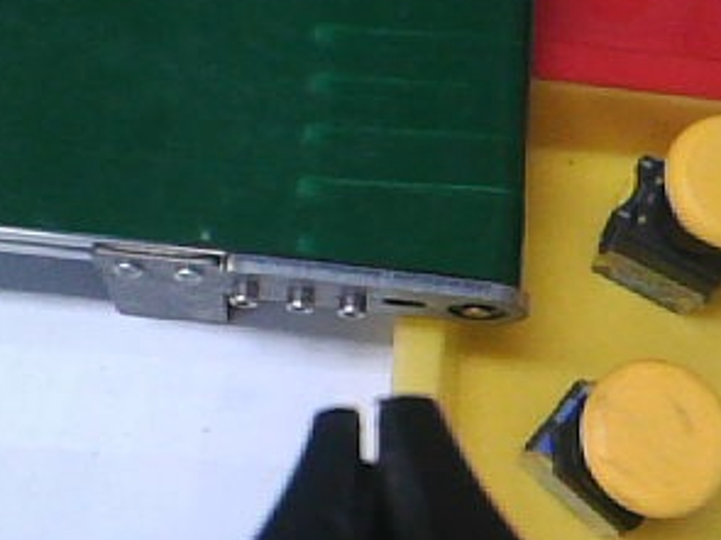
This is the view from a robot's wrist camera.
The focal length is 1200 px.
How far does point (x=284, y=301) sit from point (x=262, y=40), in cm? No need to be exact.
7

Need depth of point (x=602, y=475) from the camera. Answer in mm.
299

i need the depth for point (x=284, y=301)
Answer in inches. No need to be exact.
13

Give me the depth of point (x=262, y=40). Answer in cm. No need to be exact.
32

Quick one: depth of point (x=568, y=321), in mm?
384

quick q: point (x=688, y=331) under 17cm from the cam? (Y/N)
N.

